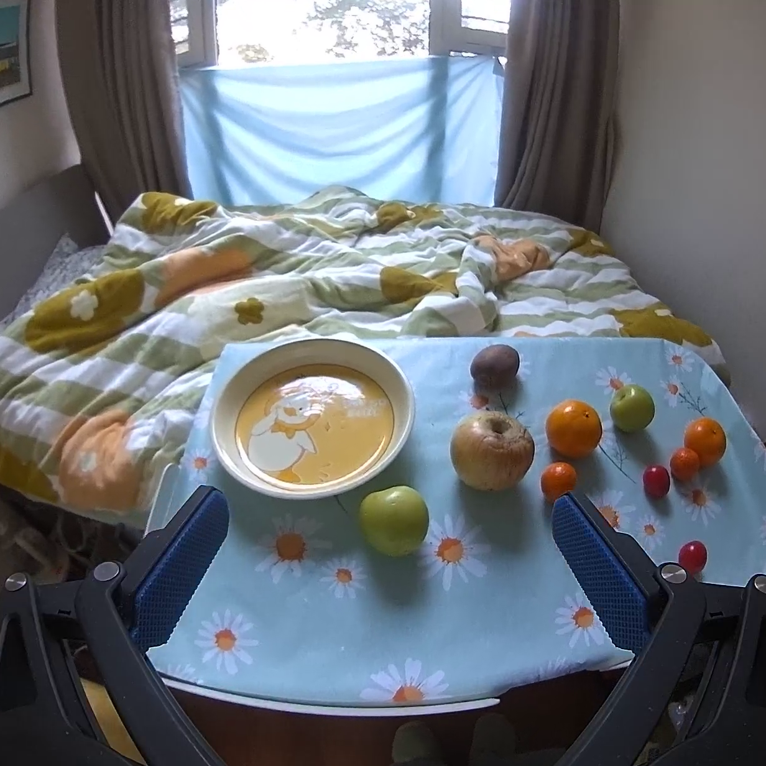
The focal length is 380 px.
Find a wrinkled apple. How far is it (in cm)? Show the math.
Location: (493, 451)
Opposite edges: (449, 451), (534, 451)
Apparent span = 534 - 449 = 85 px
Actual span: about 7.2 cm
Depth = focal length * actual span / apparent span = 380 * 7.2 / 85 = 32.2 cm
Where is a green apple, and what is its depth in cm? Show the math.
Location: (393, 520)
Opposite edges: (361, 530), (428, 514)
Apparent span = sqrt((428 - 361)^2 + (530 - 514)^2) = 69 px
Actual span: about 5.2 cm
Depth = focal length * actual span / apparent span = 380 * 5.2 / 69 = 28.6 cm
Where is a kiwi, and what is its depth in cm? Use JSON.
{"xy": [495, 365], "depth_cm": 40.7}
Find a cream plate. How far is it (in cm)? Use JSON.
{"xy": [224, 398], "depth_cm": 37.1}
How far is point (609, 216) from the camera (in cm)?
125.7
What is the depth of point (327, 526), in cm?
31.1
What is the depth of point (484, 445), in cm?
29.9
